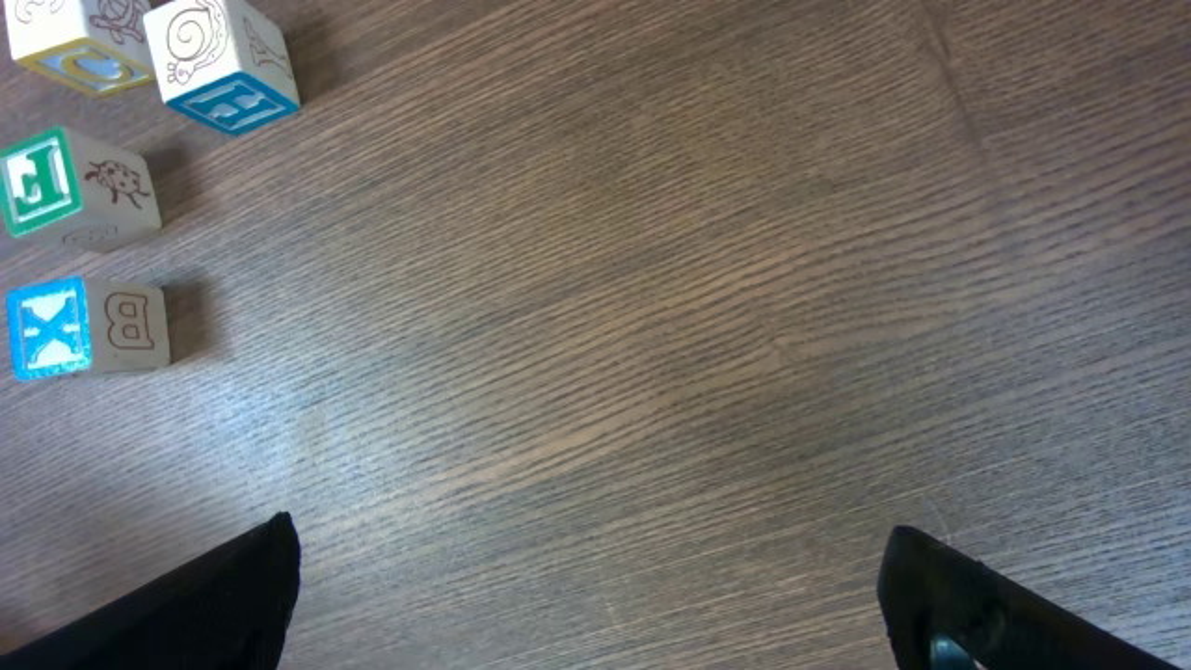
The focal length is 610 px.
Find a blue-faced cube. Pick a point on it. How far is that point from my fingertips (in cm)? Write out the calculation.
Where the fingertips would meet: pixel (588, 554), depth ~ 9.5 cm
Blue-faced cube: pixel (216, 45), depth ~ 18.8 cm
Ahead = object depth - fingertip depth = 18.8 - 9.5 = 9.3 cm
Right of the fingertips ~ -11.7 cm
Down from the fingertips ~ -12.5 cm
Straight-line distance = sqrt(ahead**2 + right**2 + down**2) = sqrt(9.3**2 + (-11.7)**2 + (-12.5)**2) = 19.5 cm
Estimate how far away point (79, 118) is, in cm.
22.9
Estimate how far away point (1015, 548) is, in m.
0.173
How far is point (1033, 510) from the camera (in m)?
0.173
